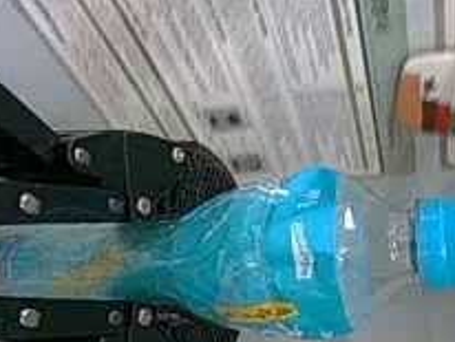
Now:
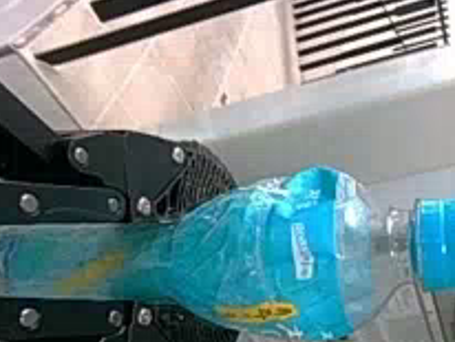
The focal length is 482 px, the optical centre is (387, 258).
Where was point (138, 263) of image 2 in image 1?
moved
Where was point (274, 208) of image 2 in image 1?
moved
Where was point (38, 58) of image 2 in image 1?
out of view
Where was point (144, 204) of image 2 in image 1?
moved
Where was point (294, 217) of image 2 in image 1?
moved
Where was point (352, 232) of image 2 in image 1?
moved
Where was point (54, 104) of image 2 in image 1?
out of view
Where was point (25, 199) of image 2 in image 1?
on the gripper
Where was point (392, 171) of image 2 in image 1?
out of view
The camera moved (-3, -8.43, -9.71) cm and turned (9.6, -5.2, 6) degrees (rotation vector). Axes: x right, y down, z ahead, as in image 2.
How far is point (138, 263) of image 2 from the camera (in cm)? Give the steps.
Match in image 1: it moved, so can't triangulate
Depth ≈ 13.1 cm
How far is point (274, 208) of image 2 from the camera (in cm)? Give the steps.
Match in image 1: it moved, so can't triangulate
Depth ≈ 11.6 cm
